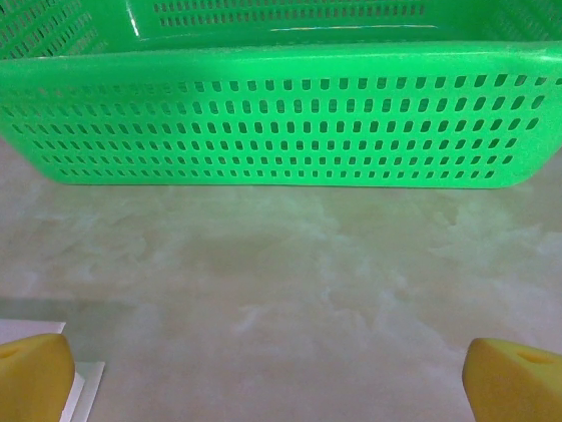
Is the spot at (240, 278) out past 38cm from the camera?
nope
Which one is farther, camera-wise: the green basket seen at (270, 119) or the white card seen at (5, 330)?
That would be the green basket.
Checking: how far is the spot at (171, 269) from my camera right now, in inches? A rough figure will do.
Maybe 8in.
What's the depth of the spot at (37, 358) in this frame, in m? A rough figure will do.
It's roughly 0.08m from the lens.
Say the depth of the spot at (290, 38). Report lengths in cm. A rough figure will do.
I'd estimate 35cm.
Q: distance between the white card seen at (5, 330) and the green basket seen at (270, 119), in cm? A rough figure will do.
Somewhere around 13cm.
